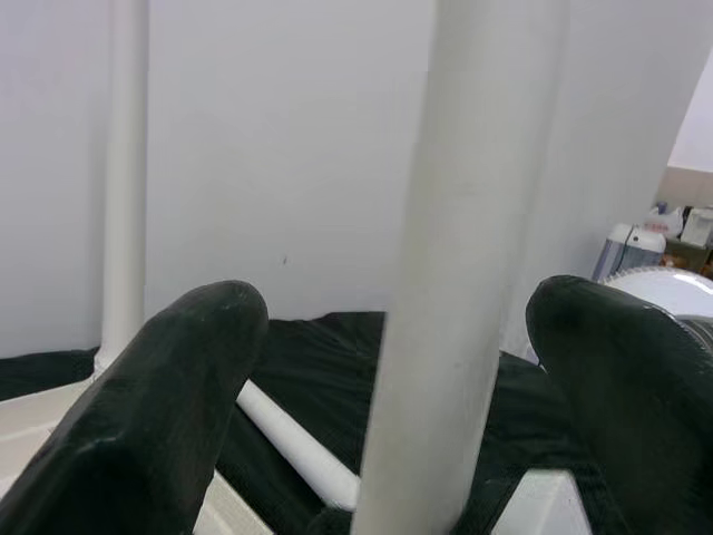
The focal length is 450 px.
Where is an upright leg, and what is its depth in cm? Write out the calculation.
Position in the image: (446, 289)
Edge pixels: (400, 257), (516, 276)
Apparent span = √((516 - 400)² + (276 - 257)²) = 118 px
Real span ≈ 2.2 cm
Depth = focal length × real span / apparent span = 450 × 2.2 / 118 = 8.4 cm
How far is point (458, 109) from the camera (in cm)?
7.6
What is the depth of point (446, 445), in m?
0.080
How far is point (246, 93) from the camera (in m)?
0.528
